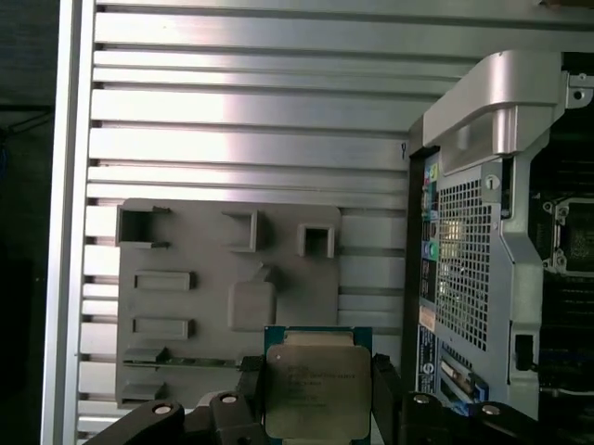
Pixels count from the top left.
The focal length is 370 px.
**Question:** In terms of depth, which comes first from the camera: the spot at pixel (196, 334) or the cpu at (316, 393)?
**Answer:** The cpu at (316, 393).

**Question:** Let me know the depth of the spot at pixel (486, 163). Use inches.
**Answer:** 8.8 inches.

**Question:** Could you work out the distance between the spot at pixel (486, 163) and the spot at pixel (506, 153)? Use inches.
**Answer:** 0.5 inches.

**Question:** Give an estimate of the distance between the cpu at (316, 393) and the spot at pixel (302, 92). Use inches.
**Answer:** 12.0 inches.

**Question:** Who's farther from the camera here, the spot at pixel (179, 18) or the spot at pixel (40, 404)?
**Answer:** The spot at pixel (40, 404).

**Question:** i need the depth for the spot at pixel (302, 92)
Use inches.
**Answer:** 14.7 inches.

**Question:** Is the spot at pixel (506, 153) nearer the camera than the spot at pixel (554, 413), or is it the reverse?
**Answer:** The spot at pixel (506, 153).

